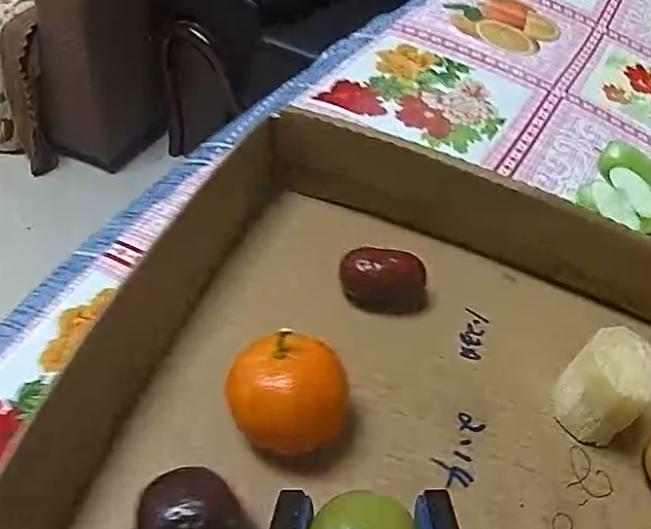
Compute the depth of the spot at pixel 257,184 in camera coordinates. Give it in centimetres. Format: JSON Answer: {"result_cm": 24.3}
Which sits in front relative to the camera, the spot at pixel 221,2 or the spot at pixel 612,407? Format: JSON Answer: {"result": "spot at pixel 612,407"}
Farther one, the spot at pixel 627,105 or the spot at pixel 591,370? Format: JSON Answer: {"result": "spot at pixel 627,105"}
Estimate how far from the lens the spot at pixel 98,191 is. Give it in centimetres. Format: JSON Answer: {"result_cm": 144.0}
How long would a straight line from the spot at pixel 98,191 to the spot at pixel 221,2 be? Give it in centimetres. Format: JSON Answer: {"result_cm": 57.3}
